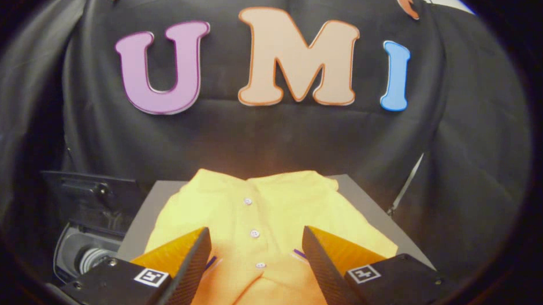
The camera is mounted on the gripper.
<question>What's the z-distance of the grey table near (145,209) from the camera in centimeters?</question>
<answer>about 22.1cm</answer>
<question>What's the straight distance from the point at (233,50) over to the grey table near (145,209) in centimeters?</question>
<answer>about 43.6cm</answer>
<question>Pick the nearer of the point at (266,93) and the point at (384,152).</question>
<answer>the point at (266,93)</answer>
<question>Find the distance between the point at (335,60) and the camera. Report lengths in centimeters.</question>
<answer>about 43.0cm</answer>
